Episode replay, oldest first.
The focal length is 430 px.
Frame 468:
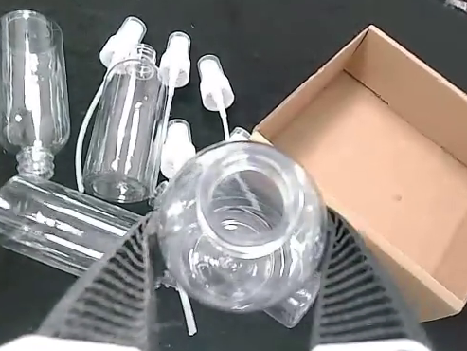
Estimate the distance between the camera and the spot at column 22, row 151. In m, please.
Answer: 0.256
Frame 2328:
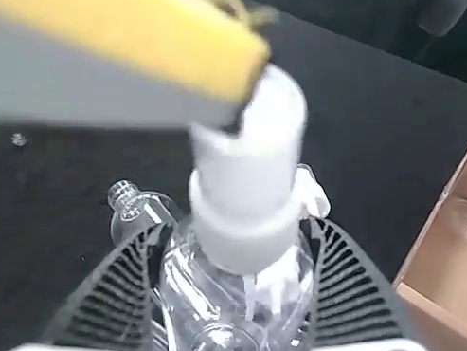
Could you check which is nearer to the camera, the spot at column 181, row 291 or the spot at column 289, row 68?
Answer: spot at column 181, row 291
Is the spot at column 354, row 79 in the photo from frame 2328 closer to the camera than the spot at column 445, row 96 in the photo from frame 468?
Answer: no
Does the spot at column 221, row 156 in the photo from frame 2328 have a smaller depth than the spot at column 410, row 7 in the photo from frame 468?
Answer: yes
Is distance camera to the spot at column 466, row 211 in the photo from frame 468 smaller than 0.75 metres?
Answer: yes
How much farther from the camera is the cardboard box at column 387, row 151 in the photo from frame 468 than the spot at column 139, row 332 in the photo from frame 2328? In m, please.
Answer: 0.237
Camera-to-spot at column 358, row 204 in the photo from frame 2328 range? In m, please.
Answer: 0.297
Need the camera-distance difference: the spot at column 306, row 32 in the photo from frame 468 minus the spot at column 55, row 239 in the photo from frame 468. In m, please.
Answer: 0.124
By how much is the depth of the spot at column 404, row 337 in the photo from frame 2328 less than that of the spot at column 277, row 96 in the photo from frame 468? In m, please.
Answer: 0.245
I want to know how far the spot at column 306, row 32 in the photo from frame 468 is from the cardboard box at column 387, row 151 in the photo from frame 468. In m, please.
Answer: 0.122
